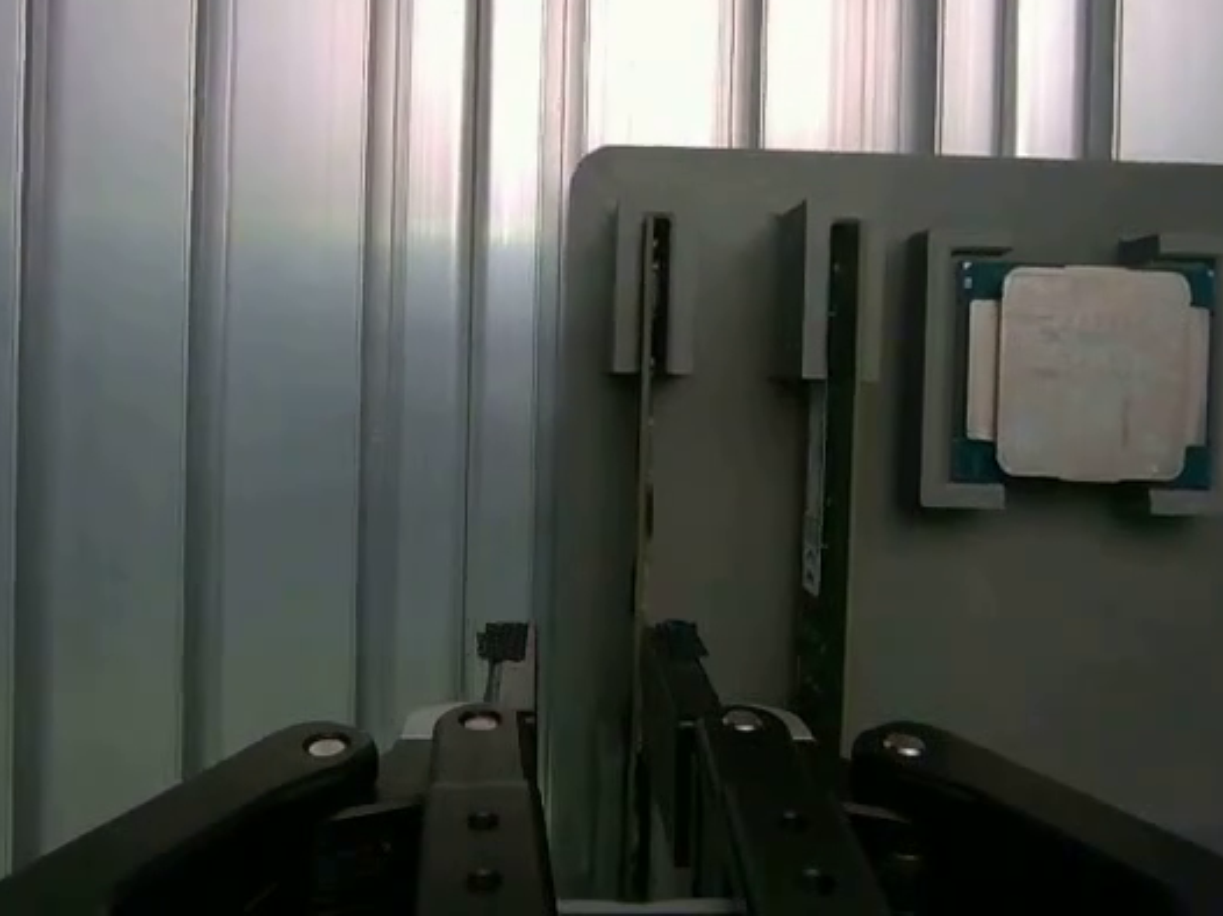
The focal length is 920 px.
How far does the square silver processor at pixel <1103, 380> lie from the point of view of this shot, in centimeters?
Looks like 18.1 cm.
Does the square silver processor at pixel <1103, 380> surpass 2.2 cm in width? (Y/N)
Y
